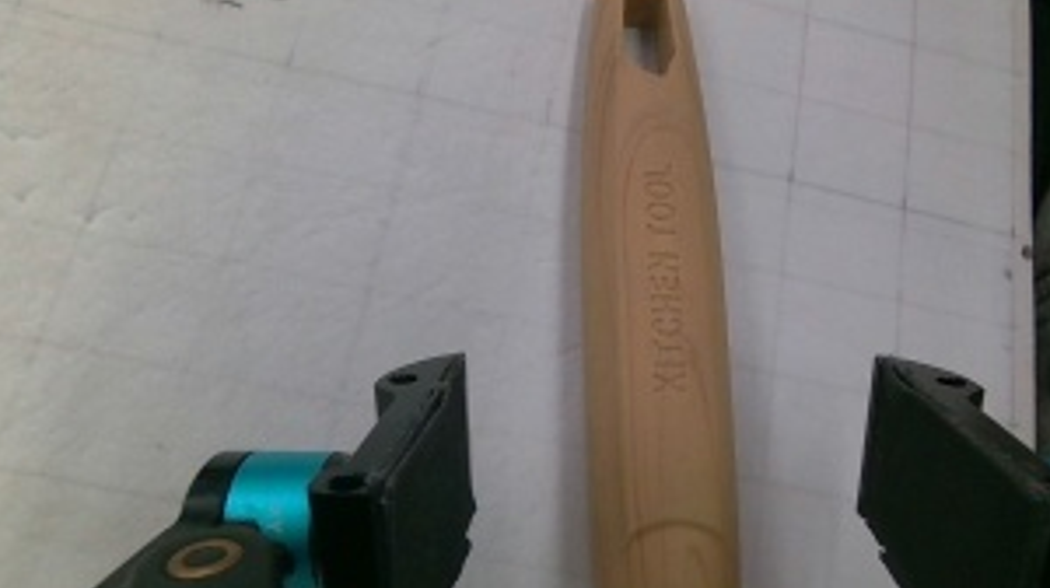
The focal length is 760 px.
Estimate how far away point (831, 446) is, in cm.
13.3
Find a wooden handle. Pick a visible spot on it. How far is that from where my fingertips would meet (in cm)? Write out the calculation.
Where the fingertips would meet: at (664, 417), depth ≈ 11.2 cm
Wooden handle: at (659, 411), depth ≈ 10.9 cm
Ahead = object depth - fingertip depth = 10.9 - 11.2 = -0.3 cm
Right of the fingertips ≈ -0.1 cm
Down from the fingertips ≈ -0.1 cm
Distance = √(ahead² + right² + down²) = √((-0.3)² + (-0.1)² + (-0.1)²) = 0.3 cm
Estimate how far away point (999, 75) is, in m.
0.160
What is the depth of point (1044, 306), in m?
0.217
